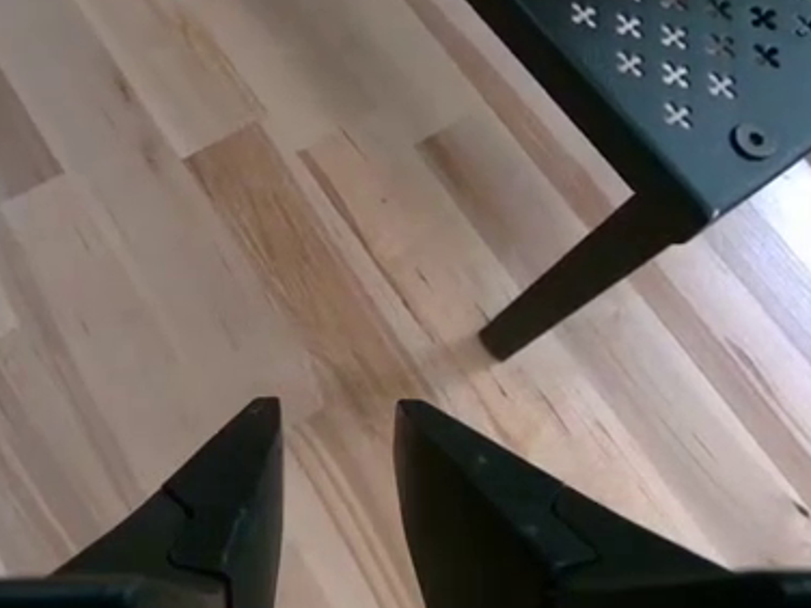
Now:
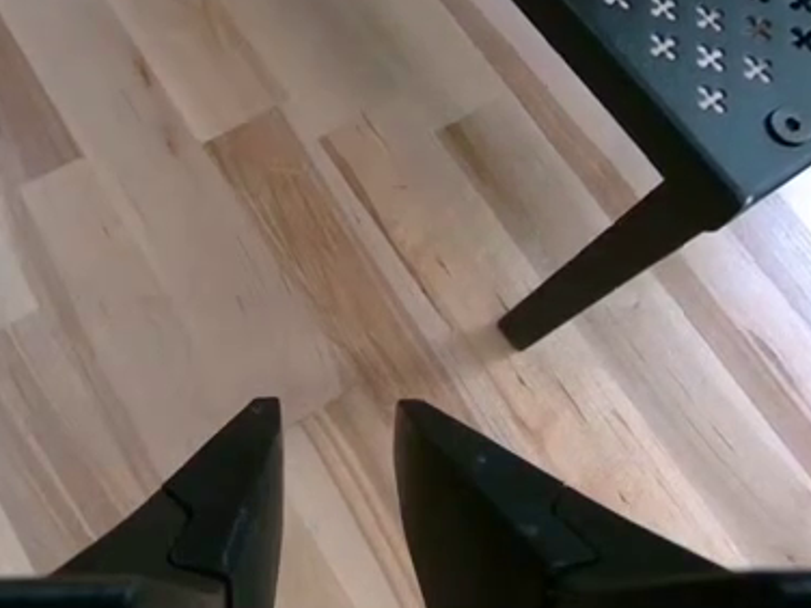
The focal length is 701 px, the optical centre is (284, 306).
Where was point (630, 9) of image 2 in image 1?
[597, 28]
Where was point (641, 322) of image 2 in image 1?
[620, 331]
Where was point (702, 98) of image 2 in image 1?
[668, 114]
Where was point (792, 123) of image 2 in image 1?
[756, 138]
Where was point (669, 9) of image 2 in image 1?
[635, 27]
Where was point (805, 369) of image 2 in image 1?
[781, 375]
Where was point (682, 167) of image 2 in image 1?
[651, 181]
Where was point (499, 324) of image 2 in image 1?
[480, 335]
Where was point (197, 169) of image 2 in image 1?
[177, 184]
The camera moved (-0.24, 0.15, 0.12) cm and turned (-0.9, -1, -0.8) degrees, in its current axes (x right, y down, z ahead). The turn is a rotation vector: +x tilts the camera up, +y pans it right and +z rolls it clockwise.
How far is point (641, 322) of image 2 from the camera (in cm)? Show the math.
Same point in image 1: (620, 331)
Lens distortion: small
With the camera's turn undone = (620, 331) rotated by (0.9, 1, 0.8) degrees = (635, 325)
Disparity in x = 635 − 641 = -6 px, too small to triangulate
Depth by eye ≈ 28.7 cm
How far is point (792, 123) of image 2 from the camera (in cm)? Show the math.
Same point in image 1: (756, 138)
Lens distortion: small
With the camera's turn undone = (756, 138) rotated by (0.9, 1, 0.8) degrees = (778, 131)
Disparity in x = 778 − 792 = -14 px
Pixels from centre = 778 − 284 = 494 px
Depth = (focal length × move right − pixels from centre × move ahead) ÷ disparity = (701 × (-0.24) − 494 × 0.12) ÷ (-14) = (-168.24 − 59.28) ÷ (-14) = -227.52 ÷ (-14) = 16.3 cm
